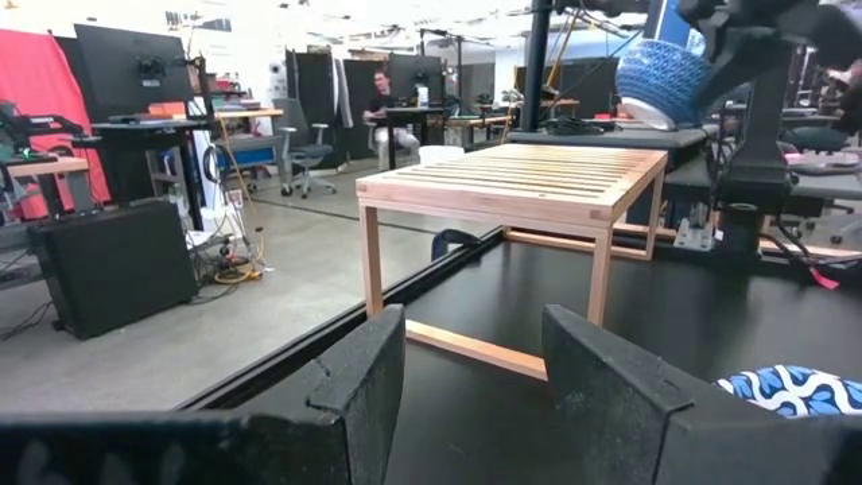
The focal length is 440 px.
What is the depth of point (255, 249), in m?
3.298
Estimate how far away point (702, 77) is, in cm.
43.2
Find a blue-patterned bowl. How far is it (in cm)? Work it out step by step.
Pixel: (663, 73)
Edge pixels: (654, 126), (667, 42)
Size in the image = sqrt((667 - 654)**2 + (126 - 42)**2) = 85 px
Real size ~ 8.7 cm
Depth = focal length * real size / size in the image = 440 * 8.7 / 85 = 45.0 cm
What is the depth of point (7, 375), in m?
1.902
